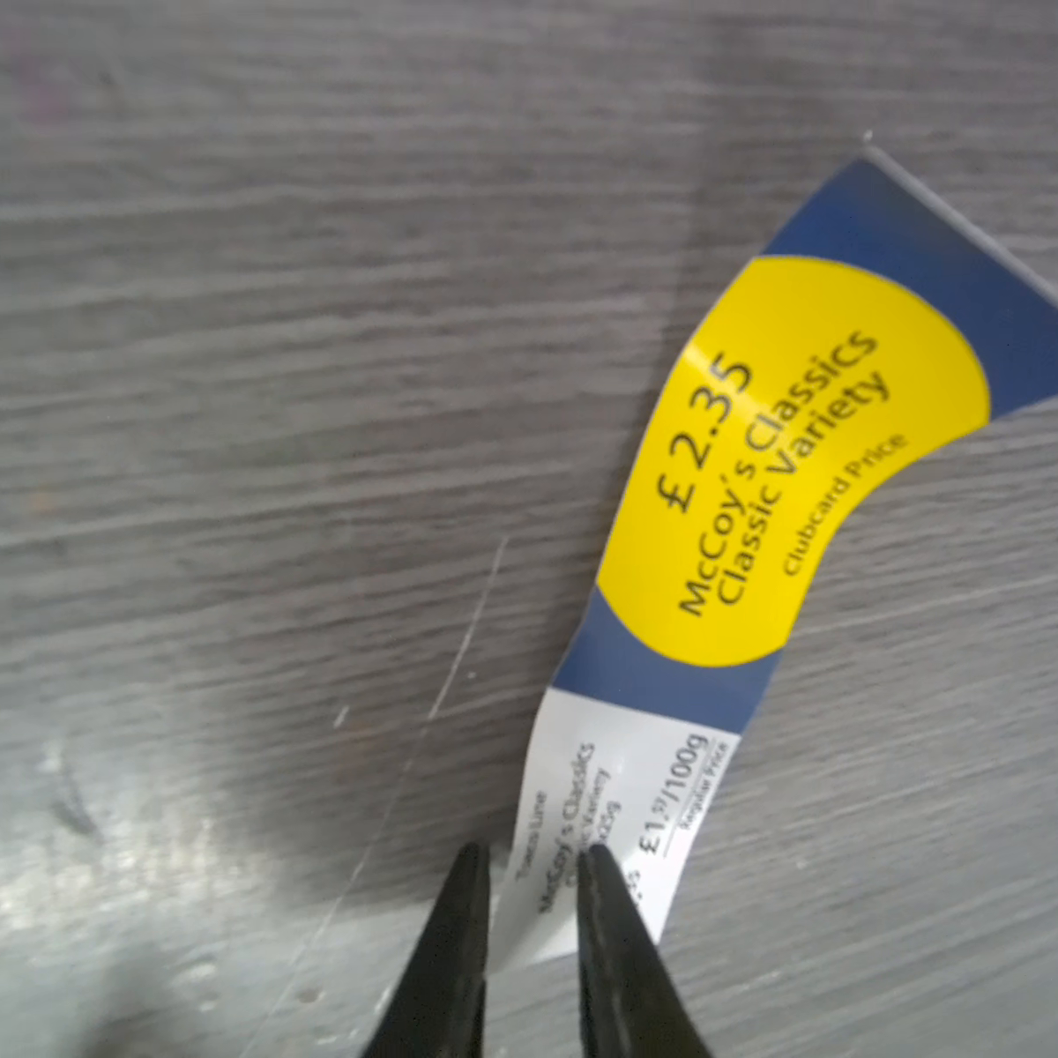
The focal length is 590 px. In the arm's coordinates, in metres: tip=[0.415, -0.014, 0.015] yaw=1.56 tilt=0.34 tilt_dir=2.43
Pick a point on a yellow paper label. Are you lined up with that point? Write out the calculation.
Yellow paper label: at (731, 534)
Spot straight below the gripper: (545, 863)
Gap right in the picture ≈ 0.026 m
Gap up in the picture ≈ 0.051 m
Picture right, in the arm's axes = (cos(yaw), sin(yaw)) = (cos(1.56), sin(1.56)) = (0.011, 1.000)
Picture up, in the arm's axes = (-sin(yaw), cos(yaw)) = (-1.000, 0.011)
Move = gap right * picture right + gap up * picture up = 0.026 * (0.011, 1.000) + 0.051 * (-1.000, 0.011) = (-0.051, 0.027) m
Target = tip + move = (0.415, -0.014) + (-0.051, 0.027) = (0.364, 0.013) m
Length of the move = sqrt((-0.051)^2 + 0.027^2) = 0.058 m
Lined up (within 0.02 m)? 0.058 >= 0.02, so no
